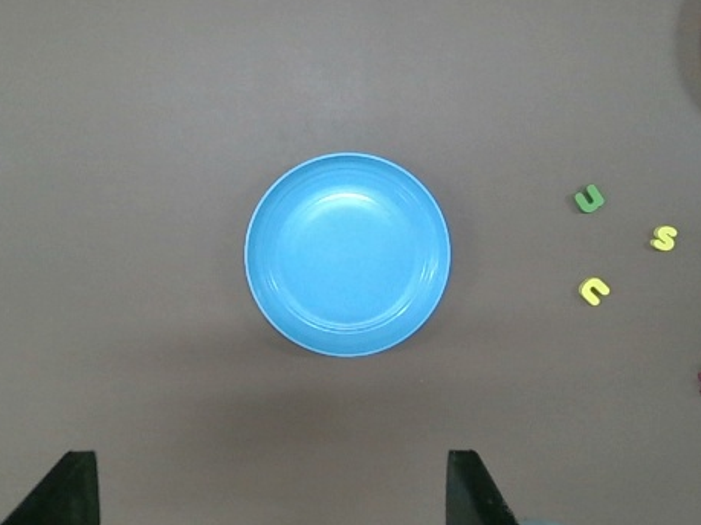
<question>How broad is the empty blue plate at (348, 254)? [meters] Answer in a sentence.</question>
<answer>The span of the empty blue plate at (348, 254) from edge to edge is 0.197 m.</answer>
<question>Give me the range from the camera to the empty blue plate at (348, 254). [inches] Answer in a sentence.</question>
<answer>The empty blue plate at (348, 254) lies at roughly 23.1 in from the camera.</answer>
